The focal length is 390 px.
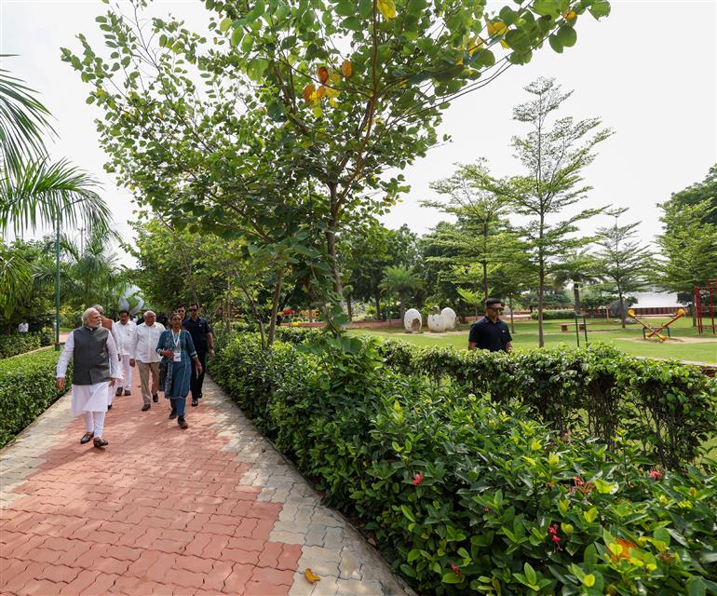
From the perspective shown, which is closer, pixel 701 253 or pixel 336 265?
pixel 336 265

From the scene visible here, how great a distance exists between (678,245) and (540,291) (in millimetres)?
17496

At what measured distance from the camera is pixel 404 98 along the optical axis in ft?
9.59

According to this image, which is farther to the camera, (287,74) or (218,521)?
(287,74)

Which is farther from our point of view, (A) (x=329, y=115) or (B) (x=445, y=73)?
(A) (x=329, y=115)

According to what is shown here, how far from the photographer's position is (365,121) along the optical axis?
3754 mm

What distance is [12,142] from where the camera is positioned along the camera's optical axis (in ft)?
12.8

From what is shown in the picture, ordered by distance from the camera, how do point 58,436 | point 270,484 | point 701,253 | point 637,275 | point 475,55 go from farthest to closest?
point 637,275 → point 701,253 → point 58,436 → point 270,484 → point 475,55

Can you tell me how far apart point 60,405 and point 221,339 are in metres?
4.04

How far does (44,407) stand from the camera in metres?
6.93

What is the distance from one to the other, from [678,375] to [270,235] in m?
3.71

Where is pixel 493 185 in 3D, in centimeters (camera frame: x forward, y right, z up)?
(1642, 576, 477)

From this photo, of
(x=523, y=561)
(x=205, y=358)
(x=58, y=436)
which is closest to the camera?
(x=523, y=561)

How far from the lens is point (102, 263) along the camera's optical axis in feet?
60.2

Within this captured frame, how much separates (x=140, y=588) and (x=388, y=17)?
3.85 metres

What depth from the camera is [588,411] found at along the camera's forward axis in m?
3.75

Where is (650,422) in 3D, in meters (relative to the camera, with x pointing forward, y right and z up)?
(3.36, 2.54, -1.08)

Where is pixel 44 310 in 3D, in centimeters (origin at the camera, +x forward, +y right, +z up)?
(2170, -1765, -71)

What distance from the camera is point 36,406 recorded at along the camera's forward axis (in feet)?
21.5

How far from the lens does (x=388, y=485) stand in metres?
2.59

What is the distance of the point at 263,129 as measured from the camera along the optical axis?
17.1 feet

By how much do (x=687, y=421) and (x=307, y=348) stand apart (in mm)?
3077

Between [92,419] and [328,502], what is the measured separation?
3.74 m
